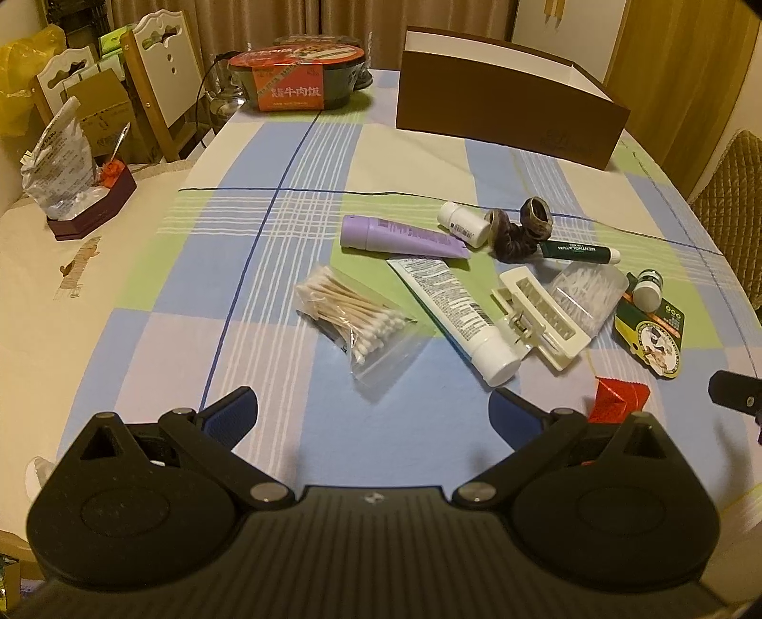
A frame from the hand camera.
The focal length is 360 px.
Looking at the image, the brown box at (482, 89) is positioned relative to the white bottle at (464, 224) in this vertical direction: up.
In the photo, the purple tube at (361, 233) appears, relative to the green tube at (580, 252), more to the left.
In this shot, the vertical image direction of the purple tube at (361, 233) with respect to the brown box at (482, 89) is down.
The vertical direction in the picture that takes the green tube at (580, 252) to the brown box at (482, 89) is up.
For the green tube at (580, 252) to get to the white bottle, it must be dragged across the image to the left.
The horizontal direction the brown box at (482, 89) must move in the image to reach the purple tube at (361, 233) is left.
